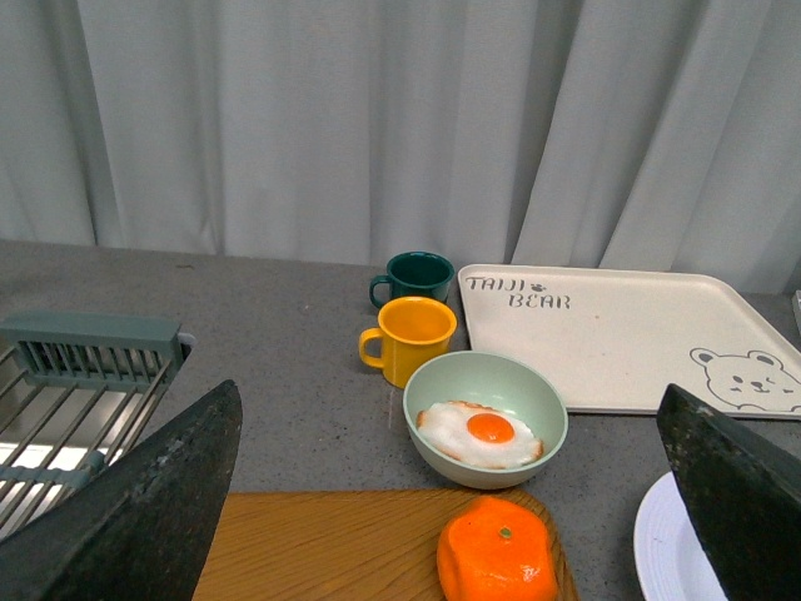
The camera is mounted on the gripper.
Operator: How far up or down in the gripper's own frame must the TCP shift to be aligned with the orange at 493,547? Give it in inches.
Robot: down 8.0 in
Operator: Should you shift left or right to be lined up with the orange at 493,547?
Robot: right
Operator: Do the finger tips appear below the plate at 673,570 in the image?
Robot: no
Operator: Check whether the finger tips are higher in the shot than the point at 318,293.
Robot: no
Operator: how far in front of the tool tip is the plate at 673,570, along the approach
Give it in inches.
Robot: 4.6 in
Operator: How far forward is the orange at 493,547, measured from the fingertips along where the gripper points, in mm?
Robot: 104 mm
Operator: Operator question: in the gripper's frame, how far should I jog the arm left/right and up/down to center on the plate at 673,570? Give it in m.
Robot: right 0.172 m, down 0.247 m
